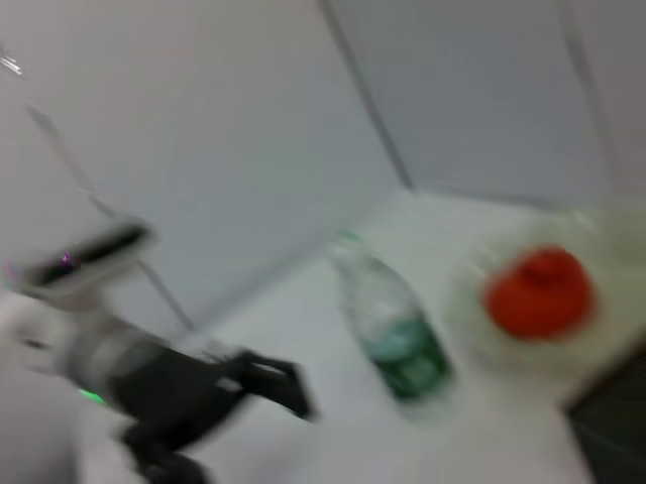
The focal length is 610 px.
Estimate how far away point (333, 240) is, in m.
0.964
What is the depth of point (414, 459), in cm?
48.7
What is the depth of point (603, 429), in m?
0.318
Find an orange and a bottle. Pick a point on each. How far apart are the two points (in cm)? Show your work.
Orange: at (540, 292), depth ≈ 51.0 cm
Bottle: at (394, 334), depth ≈ 47.3 cm
Offset across the image ≈ 12.8 cm
Depth offset = 51.0 - 47.3 = 3.7 cm
Distance = sqrt(offset across the image^2 + depth offset^2) = sqrt(12.8^2 + 3.7^2) = 13.3 cm
